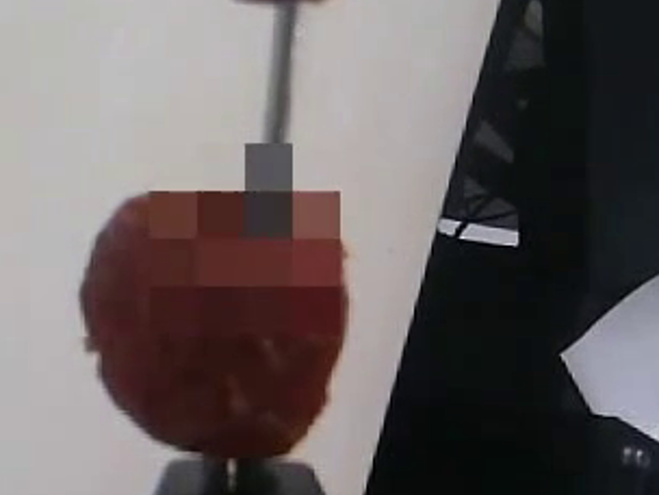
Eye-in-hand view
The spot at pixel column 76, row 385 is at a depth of 28.4 cm.
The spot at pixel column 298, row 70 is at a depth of 34.3 cm.
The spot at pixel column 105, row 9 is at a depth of 30.0 cm.
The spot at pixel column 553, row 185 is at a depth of 51.2 cm.
